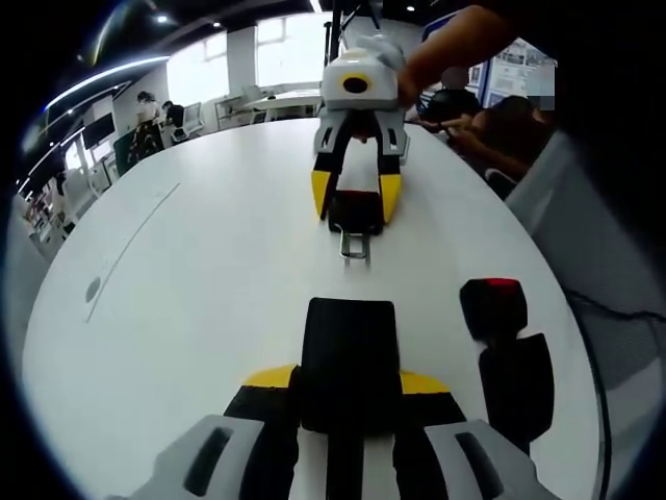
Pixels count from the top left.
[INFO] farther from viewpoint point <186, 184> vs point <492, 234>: Point <186, 184>
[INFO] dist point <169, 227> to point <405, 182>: 32.9 cm
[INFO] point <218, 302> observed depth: 15.4 cm
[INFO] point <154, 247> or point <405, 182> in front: Point <154, 247>
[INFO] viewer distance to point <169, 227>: 22.2 cm
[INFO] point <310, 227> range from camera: 21.4 cm
